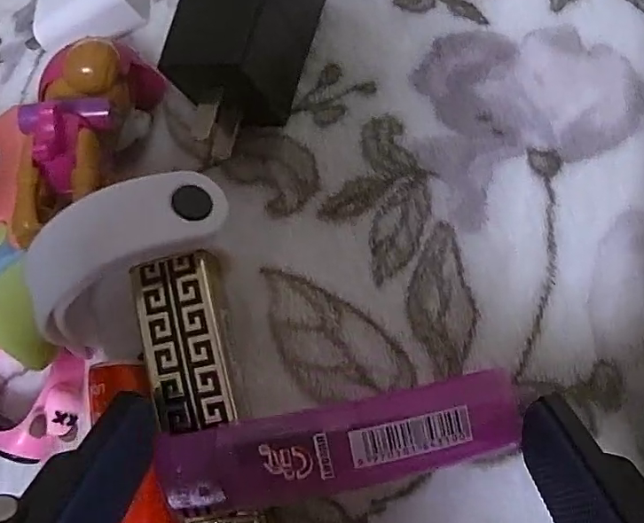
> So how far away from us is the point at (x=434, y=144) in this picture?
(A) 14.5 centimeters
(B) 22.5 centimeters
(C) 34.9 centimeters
A
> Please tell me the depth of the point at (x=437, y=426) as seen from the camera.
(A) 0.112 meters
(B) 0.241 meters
A
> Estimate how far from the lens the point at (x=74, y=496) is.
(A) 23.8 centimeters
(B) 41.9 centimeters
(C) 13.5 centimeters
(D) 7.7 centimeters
D
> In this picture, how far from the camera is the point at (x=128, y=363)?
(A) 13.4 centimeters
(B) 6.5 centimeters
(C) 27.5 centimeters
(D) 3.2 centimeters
A
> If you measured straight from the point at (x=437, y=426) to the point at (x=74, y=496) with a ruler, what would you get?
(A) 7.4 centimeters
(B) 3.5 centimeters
A
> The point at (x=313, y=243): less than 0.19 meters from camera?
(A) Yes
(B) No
A
